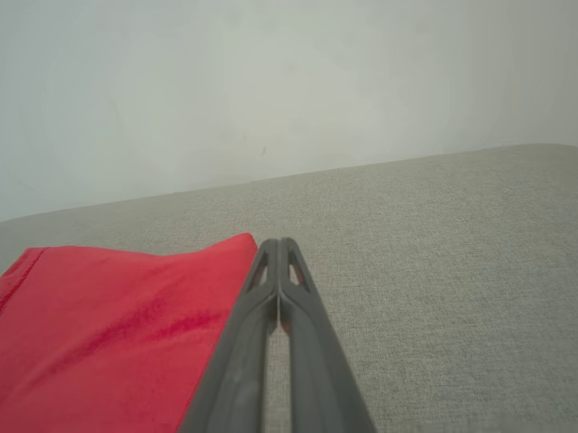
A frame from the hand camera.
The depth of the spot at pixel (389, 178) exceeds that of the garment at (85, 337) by 18.1 centimeters.
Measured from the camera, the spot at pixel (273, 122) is 56.3 centimeters away.
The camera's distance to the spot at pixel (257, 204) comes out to 35.7 centimeters.
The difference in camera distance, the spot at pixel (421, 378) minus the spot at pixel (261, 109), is -40.5 centimeters.
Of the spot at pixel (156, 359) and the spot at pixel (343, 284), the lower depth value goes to the spot at pixel (156, 359).
